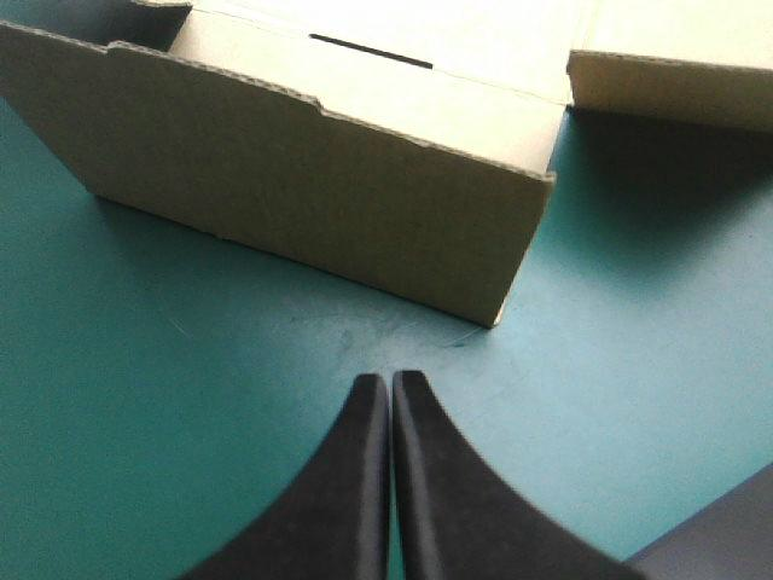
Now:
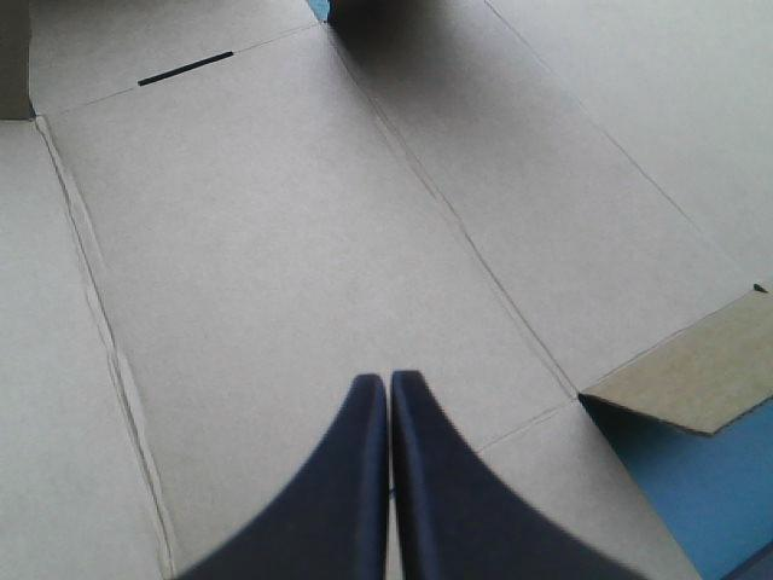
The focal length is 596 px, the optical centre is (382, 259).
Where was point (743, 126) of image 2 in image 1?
out of view
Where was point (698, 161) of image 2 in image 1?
out of view
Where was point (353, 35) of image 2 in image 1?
out of view
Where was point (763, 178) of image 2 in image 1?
out of view
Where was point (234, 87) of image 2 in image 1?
out of view
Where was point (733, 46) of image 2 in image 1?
out of view
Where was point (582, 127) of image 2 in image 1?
out of view
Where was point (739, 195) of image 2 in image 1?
out of view
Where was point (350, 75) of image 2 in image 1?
out of view
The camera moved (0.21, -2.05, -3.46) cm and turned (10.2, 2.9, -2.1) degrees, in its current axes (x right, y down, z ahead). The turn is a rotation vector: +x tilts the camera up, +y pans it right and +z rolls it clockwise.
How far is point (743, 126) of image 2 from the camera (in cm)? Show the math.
Same point in image 1: out of view, so can't triangulate
Depth by eye ≈ 34.5 cm
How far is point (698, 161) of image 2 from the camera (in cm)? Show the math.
Same point in image 1: out of view, so can't triangulate
Depth by eye ≈ 33.3 cm
